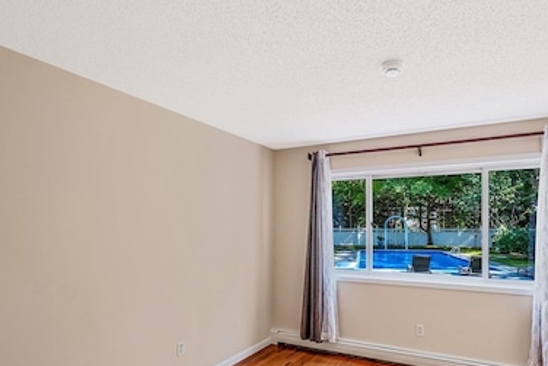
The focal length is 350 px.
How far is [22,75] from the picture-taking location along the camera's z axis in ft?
7.24

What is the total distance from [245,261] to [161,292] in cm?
108

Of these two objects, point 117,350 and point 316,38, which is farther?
point 117,350

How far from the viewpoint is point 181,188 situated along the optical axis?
3083 millimetres

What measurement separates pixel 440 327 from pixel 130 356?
265 cm

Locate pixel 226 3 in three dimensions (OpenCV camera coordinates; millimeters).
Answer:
(-177, -733, 1611)

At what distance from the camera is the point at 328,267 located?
3.67m

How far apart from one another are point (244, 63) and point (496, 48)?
53.5 inches

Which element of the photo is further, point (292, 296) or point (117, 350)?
point (292, 296)

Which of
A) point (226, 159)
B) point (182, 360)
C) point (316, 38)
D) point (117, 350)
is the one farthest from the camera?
point (226, 159)

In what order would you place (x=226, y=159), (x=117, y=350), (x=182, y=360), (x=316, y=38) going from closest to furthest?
(x=316, y=38)
(x=117, y=350)
(x=182, y=360)
(x=226, y=159)

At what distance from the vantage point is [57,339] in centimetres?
218

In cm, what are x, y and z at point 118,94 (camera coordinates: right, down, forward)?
(-104, -58, 269)

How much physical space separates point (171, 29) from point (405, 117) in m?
1.94

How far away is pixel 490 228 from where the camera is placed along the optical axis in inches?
120

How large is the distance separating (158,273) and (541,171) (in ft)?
10.6

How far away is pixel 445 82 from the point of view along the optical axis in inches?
87.1

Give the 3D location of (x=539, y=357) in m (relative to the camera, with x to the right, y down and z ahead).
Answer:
(2.20, 1.44, 2.49)

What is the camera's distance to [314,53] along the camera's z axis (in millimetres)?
1964

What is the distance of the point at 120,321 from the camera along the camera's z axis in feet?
8.26

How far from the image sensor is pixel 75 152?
7.87 feet

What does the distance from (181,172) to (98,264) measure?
0.98 metres

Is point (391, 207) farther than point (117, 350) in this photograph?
Yes
